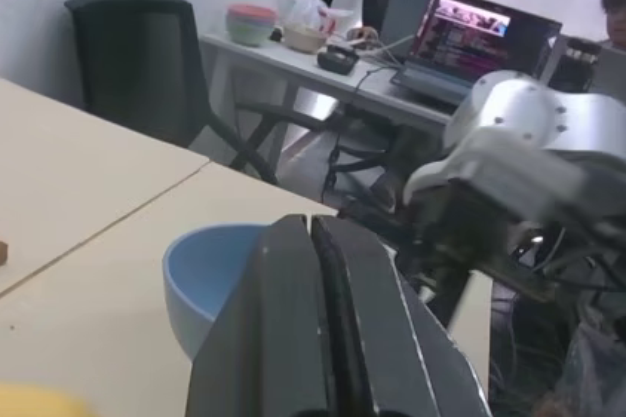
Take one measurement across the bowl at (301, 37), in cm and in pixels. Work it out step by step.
Actual size ≈ 10.4 cm
Opposite edges: (284, 32), (323, 45)
Size in the image = √((323 − 284)² + (45 − 32)²) = 41 px
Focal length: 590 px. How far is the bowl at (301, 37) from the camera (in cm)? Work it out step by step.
Depth = focal length × actual size / size in the image = 590 × 10.4 / 41 = 149.7 cm
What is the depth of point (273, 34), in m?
1.507
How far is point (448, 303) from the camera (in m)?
0.330
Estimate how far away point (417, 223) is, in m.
0.322
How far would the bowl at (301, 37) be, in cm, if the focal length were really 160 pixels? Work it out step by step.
Depth = focal length × actual size / size in the image = 160 × 10.4 / 41 = 40.6 cm
